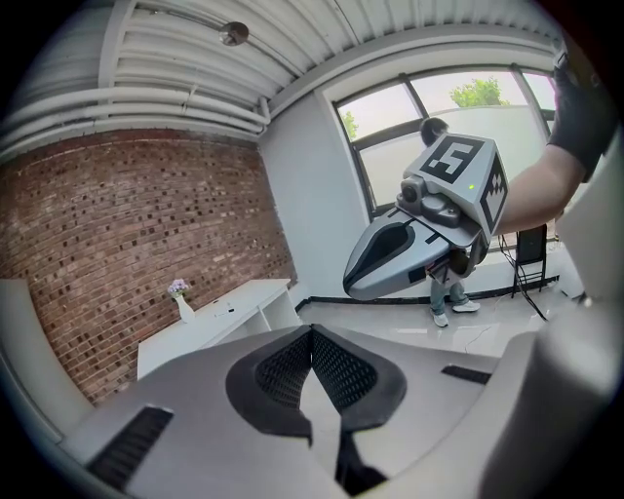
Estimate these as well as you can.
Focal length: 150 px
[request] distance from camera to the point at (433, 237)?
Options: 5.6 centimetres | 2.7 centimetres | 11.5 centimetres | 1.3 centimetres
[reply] 11.5 centimetres
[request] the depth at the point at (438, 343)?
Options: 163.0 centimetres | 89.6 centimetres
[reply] 89.6 centimetres
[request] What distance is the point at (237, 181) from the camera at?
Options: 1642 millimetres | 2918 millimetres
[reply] 1642 millimetres
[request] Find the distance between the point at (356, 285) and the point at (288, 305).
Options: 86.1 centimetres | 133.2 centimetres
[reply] 133.2 centimetres
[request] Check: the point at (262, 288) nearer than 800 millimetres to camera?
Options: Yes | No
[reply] No
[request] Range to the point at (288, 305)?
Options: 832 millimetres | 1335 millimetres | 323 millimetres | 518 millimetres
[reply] 1335 millimetres
